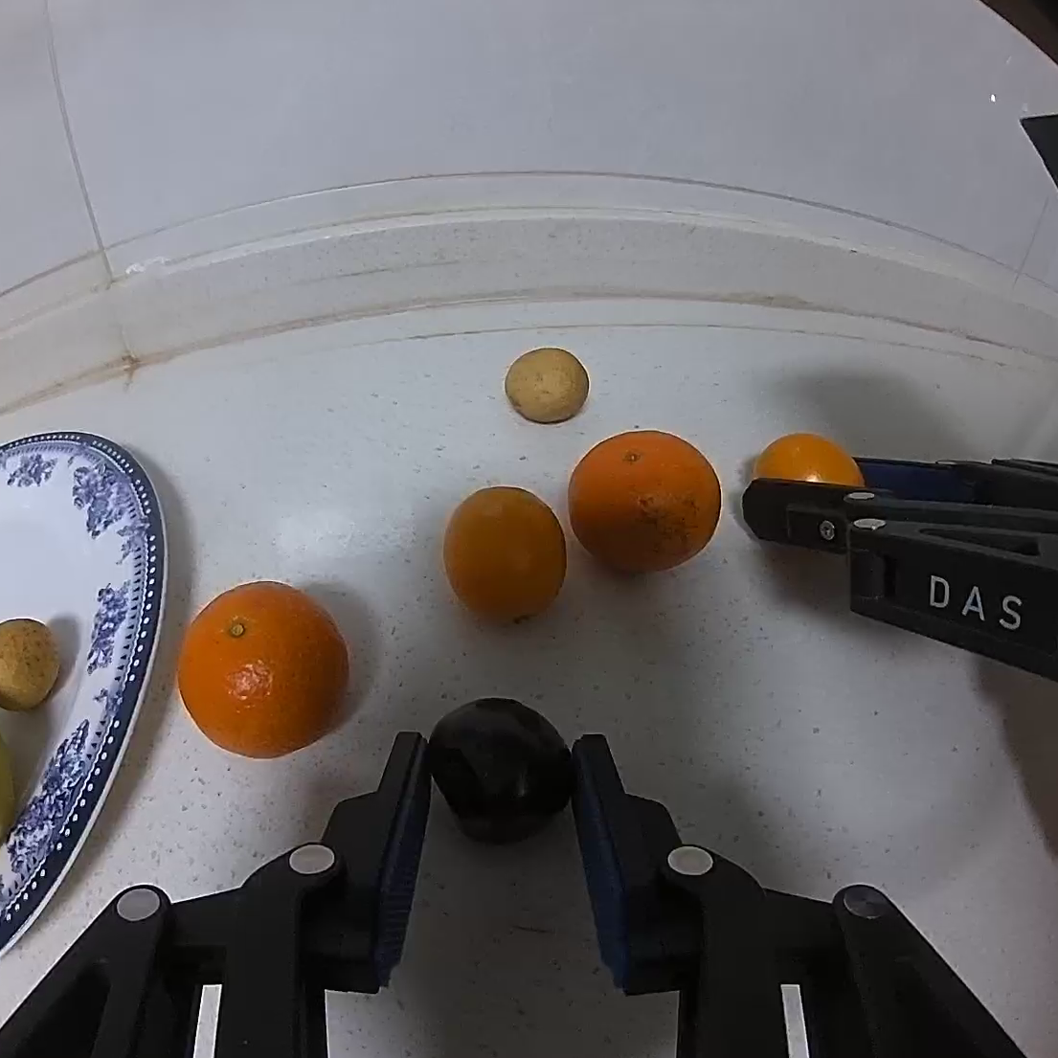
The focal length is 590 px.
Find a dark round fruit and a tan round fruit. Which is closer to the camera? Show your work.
Dark round fruit: at (500, 768), depth ≈ 10.7 cm
Tan round fruit: at (548, 385), depth ≈ 18.4 cm
Comparison: 10.7 < 18.4
Closer to the camera: dark round fruit
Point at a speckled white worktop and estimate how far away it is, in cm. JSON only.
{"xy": [699, 814], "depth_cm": 12.4}
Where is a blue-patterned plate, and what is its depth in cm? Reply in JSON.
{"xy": [29, 517], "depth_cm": 16.9}
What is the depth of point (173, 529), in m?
0.172
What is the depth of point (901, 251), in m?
0.247
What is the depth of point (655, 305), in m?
0.256
